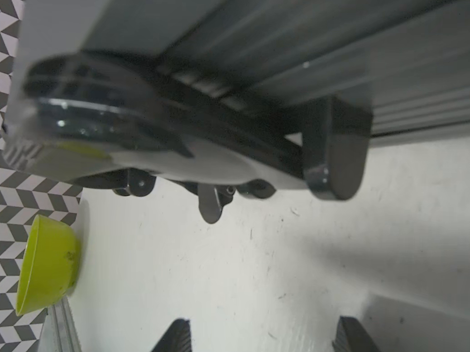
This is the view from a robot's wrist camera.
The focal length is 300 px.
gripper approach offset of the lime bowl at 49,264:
20.2 centimetres
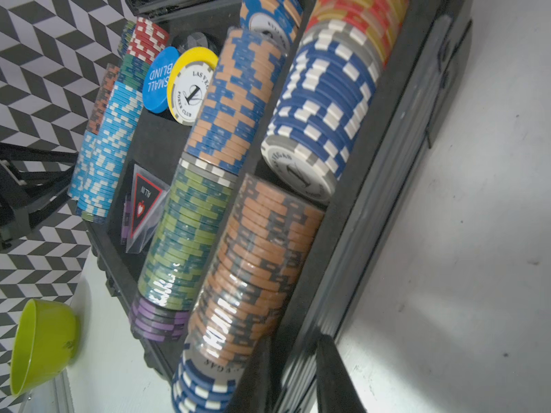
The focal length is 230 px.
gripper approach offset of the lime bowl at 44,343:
13.6 centimetres
